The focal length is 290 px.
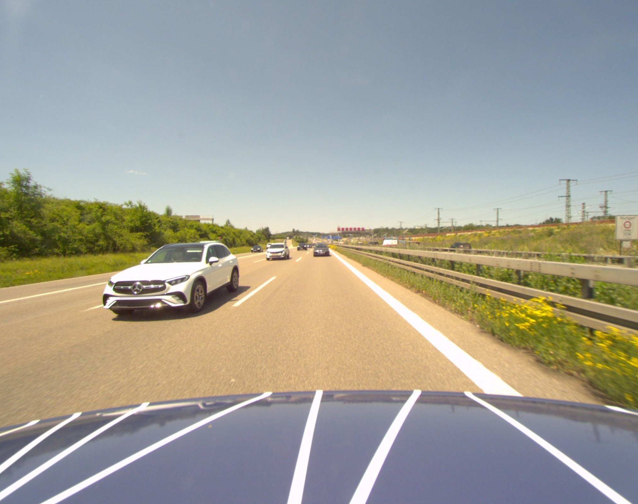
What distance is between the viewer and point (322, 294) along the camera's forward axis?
9.23 meters

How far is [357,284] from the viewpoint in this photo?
1118 cm

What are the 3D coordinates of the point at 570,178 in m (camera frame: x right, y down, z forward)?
(47.08, -13.65, 53.75)

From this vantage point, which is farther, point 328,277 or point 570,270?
point 328,277

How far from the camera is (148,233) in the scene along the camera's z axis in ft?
119

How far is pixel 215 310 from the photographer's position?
7528 millimetres

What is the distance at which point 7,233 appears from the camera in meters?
20.2

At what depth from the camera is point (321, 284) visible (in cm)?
1149

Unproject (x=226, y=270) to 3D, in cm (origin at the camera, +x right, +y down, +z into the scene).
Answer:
(-276, 56, 871)

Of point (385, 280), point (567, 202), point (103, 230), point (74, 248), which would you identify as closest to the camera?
point (385, 280)

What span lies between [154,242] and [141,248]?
5107 millimetres

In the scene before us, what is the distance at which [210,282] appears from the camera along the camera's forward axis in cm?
747

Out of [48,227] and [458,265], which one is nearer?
[458,265]

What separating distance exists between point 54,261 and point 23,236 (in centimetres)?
348

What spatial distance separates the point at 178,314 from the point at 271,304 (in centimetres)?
232

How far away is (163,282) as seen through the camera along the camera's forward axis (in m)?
6.17

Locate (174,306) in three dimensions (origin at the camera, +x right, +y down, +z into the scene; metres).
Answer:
(-3.02, 1.15, 6.12)

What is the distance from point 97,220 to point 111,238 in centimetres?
204

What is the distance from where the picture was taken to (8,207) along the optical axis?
22.3 metres

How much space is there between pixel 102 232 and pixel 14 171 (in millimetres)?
7439

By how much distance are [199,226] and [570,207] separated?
2749 inches

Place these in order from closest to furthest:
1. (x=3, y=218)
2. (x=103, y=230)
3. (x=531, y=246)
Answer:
(x=3, y=218) → (x=103, y=230) → (x=531, y=246)

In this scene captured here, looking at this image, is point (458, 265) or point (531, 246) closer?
point (458, 265)
